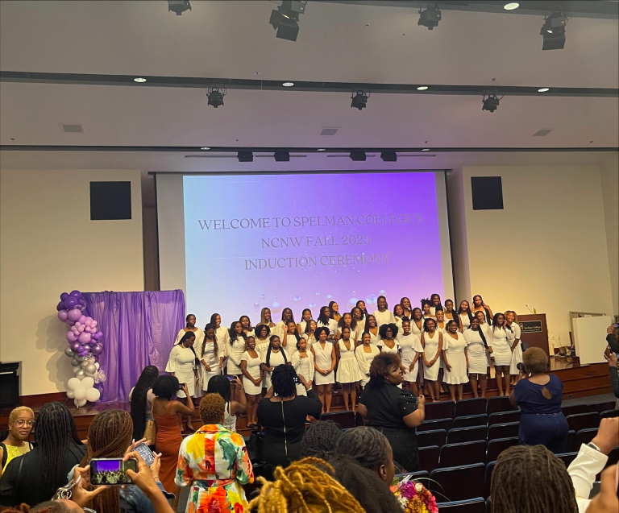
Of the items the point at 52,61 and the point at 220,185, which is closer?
the point at 52,61

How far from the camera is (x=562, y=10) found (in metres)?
5.71

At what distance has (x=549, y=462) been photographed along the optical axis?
150 cm

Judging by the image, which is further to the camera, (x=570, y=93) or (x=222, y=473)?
(x=570, y=93)

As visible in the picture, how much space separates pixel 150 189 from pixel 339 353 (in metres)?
5.55

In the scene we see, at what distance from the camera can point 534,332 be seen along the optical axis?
10.6 m

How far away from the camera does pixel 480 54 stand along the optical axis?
262 inches

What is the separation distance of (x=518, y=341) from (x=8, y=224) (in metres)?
8.65

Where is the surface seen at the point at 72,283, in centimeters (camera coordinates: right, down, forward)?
(-413, 46, 988)

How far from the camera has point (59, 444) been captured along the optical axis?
8.16ft

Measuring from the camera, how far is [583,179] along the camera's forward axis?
40.7 feet

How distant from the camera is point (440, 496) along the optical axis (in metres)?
3.62

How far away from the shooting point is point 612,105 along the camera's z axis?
28.5 ft

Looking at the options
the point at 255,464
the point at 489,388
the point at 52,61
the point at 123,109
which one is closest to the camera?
the point at 255,464

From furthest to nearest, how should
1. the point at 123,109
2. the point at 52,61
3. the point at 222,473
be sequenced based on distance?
the point at 123,109 > the point at 52,61 > the point at 222,473

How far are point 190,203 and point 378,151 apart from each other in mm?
3639

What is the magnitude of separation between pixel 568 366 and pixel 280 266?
543 cm

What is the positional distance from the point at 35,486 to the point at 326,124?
7.17 m

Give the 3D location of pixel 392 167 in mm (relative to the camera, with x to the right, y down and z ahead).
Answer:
(1708, -1832, 11633)

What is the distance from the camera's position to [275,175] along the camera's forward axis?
36.6ft

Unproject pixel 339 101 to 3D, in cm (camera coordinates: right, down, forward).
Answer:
(42, -215, 788)

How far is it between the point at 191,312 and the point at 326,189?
11.6 feet
